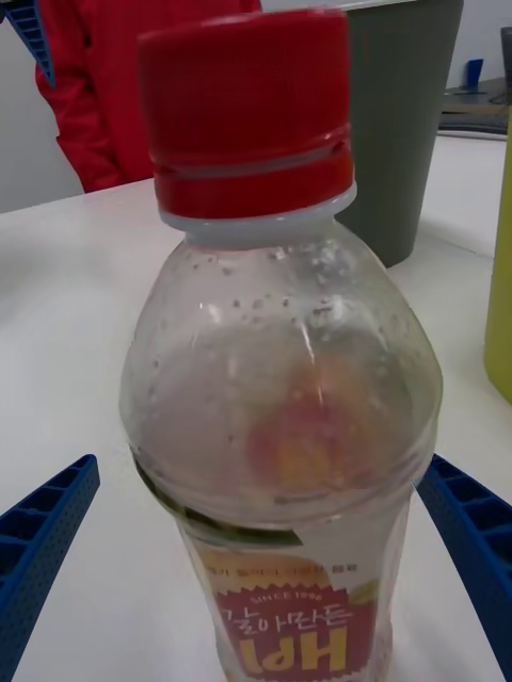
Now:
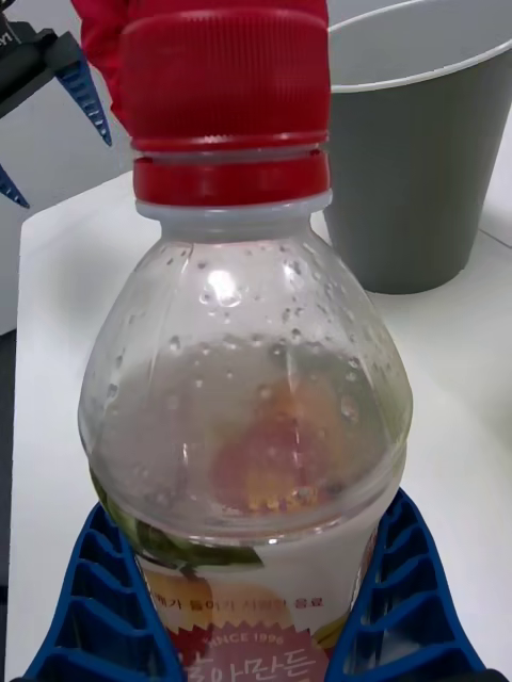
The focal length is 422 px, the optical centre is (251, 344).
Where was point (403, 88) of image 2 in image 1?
[353, 15]
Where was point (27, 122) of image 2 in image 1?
out of view
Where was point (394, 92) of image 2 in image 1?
[344, 18]
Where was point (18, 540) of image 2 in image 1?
out of view
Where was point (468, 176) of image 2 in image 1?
[411, 137]
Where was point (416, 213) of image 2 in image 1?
[363, 170]
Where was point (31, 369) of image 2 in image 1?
out of view
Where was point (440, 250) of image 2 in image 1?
[385, 222]
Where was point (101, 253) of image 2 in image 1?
[24, 252]
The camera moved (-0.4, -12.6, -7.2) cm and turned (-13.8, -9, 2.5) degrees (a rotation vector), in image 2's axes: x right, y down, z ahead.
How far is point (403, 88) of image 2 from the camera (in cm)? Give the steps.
In image 1: (353, 15)
Lens distortion: too large to triangulate
Depth ≈ 29.2 cm
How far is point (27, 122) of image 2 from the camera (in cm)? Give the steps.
In image 1: out of view, so can't triangulate
Depth ≈ 97.3 cm
